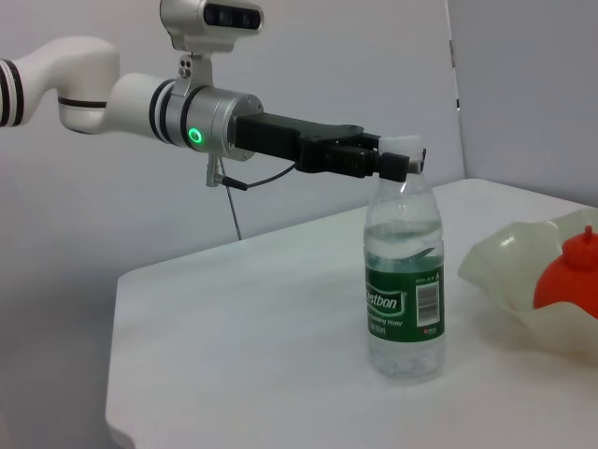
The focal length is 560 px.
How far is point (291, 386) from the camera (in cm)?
45.4
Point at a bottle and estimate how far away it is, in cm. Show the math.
Position in the image: (404, 243)
Endpoints: (402, 138), (405, 377)
Size in the image = √((405 − 402)² + (377 − 138)²) = 239 px
True size ≈ 17.1 cm
Depth = focal length × true size ÷ size in the image = 560 × 17.1 ÷ 239 = 40.1 cm
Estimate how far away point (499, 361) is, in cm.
43.3
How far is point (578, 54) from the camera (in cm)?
69.8
